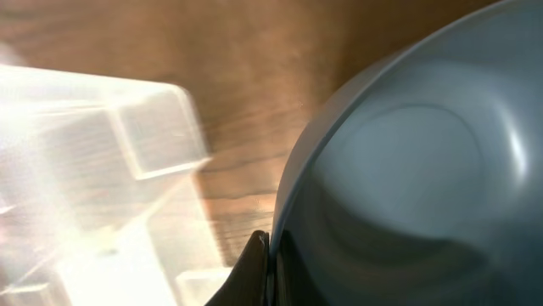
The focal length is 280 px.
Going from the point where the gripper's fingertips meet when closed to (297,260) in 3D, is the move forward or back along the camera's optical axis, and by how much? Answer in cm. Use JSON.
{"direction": "back", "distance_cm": 2.1}

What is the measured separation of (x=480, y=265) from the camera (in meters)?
0.156

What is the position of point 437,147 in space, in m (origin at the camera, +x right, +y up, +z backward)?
(0.098, 0.003, -0.159)

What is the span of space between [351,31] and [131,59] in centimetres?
17.1

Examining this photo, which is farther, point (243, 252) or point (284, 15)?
point (284, 15)

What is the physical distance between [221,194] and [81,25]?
0.183 meters

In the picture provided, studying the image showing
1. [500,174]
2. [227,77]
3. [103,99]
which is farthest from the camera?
[103,99]

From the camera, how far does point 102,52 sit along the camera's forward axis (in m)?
0.228

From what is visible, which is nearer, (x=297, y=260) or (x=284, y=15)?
(x=297, y=260)

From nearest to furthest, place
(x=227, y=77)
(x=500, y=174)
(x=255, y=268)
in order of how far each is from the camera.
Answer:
(x=255, y=268) < (x=500, y=174) < (x=227, y=77)

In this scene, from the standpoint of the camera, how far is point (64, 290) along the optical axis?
0.328m

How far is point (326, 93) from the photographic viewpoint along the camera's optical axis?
188mm

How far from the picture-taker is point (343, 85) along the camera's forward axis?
7.09 inches

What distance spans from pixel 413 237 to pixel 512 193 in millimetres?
59

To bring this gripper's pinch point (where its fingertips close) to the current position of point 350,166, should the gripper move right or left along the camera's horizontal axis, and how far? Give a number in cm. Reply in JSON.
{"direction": "right", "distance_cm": 4.7}

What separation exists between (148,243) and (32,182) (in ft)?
0.484

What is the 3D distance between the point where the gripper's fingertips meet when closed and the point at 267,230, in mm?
137

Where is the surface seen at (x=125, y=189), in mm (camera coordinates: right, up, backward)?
(-134, -35, -255)

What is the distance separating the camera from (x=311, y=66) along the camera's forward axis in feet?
0.608

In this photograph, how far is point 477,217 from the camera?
160 mm

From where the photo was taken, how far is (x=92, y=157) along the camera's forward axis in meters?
0.256

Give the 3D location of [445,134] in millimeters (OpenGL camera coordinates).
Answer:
(101, 10, -157)

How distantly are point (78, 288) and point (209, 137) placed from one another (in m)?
0.265

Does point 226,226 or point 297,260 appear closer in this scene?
point 297,260

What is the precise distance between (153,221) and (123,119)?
0.319ft

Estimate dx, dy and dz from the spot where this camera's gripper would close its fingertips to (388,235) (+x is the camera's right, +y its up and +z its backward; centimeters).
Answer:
(7.1, -1.5, -6.9)

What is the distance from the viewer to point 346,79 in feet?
0.596
